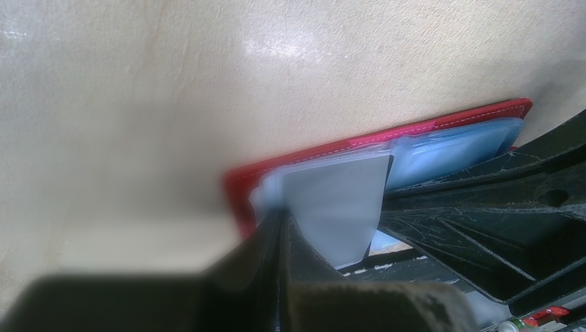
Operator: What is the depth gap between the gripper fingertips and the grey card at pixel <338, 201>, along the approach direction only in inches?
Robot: Roughly 0.3 inches ahead of the tips.
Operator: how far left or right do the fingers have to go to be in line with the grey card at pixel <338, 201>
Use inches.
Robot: I'd say 1.1 inches to the right.
